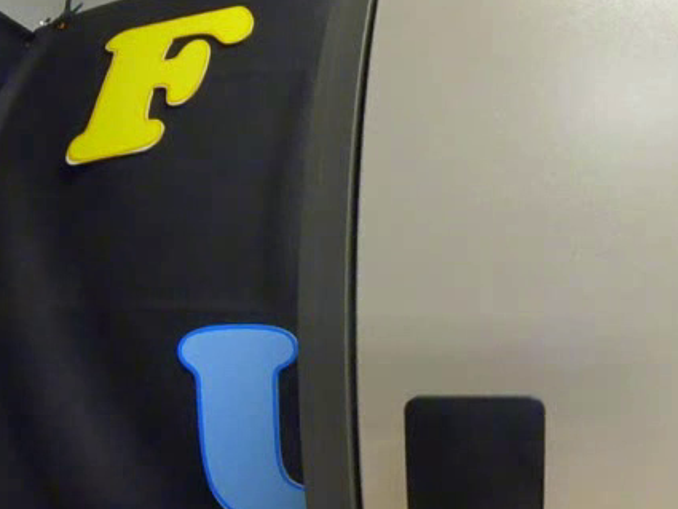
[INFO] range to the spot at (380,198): 15.2 cm
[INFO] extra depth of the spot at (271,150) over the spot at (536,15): 55.3 cm
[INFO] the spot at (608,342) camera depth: 12.6 cm
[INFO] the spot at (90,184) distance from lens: 75.1 cm
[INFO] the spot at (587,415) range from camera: 12.3 cm
